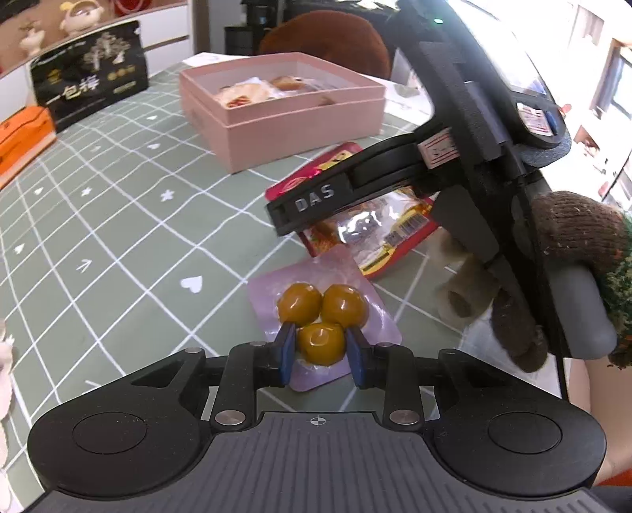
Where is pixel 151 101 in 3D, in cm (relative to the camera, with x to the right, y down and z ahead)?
(-28.2, -27.3, 39.2)

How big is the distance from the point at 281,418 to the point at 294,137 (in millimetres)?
269

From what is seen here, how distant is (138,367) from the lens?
0.475 feet

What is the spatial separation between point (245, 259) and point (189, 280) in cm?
4.2

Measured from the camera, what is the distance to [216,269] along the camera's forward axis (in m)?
0.195

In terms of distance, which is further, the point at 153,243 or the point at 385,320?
the point at 153,243

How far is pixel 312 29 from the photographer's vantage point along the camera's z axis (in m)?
0.861

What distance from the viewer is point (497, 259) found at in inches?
4.09

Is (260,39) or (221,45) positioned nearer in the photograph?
(260,39)

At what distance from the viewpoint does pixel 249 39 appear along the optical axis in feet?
5.552

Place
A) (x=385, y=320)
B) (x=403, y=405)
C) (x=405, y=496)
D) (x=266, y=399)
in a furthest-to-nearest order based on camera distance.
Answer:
(x=385, y=320), (x=266, y=399), (x=403, y=405), (x=405, y=496)

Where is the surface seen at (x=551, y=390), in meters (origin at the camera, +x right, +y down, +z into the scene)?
(0.171, 0.094, 0.148)

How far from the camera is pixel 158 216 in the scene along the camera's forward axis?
22.3 cm

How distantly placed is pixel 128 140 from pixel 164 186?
14.5 cm

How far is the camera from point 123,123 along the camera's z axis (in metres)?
0.338

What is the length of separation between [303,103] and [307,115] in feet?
0.046

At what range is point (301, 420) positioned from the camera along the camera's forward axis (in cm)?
6.0

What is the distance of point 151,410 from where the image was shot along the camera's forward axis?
0.056 m

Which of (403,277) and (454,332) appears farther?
(403,277)

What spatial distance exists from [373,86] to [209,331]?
0.300 m

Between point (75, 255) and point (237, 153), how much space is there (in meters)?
0.174

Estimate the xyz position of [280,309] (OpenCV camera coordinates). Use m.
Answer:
(-0.019, 0.025, 0.151)

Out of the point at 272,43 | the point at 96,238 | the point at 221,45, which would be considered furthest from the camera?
the point at 221,45
